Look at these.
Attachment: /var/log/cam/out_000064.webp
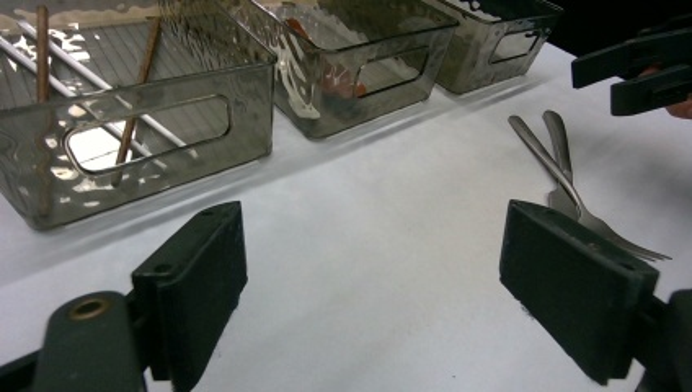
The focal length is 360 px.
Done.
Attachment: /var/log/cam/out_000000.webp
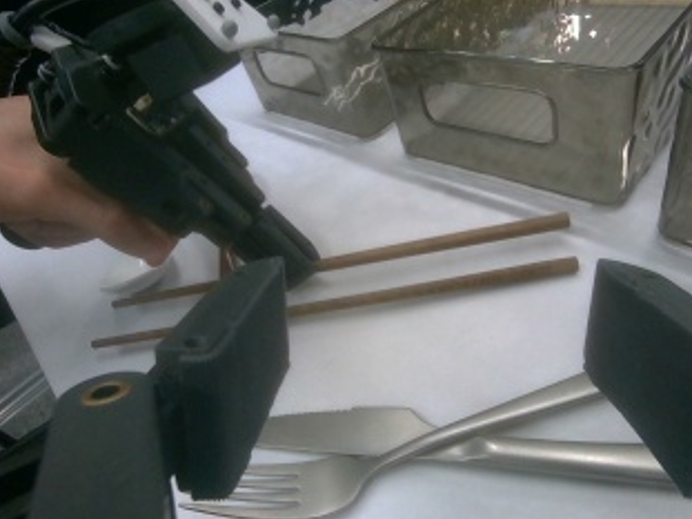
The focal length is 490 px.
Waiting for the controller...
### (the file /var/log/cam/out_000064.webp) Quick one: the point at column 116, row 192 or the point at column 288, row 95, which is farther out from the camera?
Farther: the point at column 288, row 95

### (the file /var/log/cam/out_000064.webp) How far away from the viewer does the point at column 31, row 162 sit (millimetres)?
Maybe 166 mm.

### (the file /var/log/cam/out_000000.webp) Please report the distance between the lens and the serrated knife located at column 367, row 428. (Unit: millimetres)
Roughly 193 mm from the viewpoint.

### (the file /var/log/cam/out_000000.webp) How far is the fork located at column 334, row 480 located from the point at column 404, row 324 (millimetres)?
It comes to 77 mm.

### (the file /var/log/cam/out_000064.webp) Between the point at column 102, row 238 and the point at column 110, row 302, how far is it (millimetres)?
About 167 mm apart.

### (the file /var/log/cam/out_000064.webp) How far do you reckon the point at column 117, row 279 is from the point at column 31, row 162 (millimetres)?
Around 69 mm, point to point.

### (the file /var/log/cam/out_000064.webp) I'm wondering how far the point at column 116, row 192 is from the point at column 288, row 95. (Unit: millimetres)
Estimated: 141 mm.

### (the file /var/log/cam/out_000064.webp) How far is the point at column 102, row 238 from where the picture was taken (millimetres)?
Approximately 198 mm.

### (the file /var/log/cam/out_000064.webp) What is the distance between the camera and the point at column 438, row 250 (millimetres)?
Estimated at 232 mm.

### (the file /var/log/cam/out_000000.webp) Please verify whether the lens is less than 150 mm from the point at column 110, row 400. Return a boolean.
true

